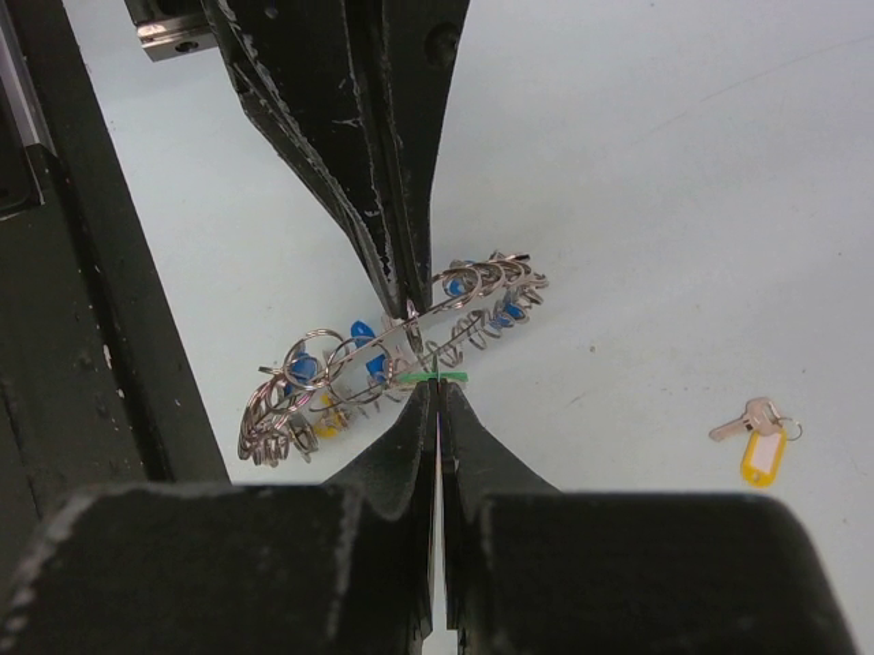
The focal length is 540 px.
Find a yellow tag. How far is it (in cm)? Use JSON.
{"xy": [762, 456], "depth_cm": 36.5}
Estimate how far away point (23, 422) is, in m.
0.314
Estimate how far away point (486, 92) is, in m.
0.397
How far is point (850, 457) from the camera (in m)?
0.375
